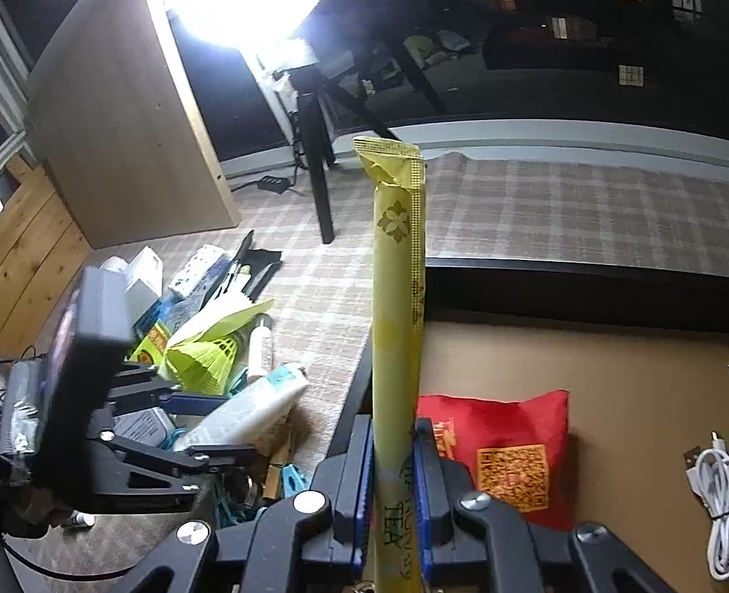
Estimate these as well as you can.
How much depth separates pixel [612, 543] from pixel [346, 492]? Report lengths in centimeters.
2.8 cm.

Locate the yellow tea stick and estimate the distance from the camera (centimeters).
[398, 348], 10.8 cm

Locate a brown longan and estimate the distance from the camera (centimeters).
I can't tell, because I don't see any brown longan.

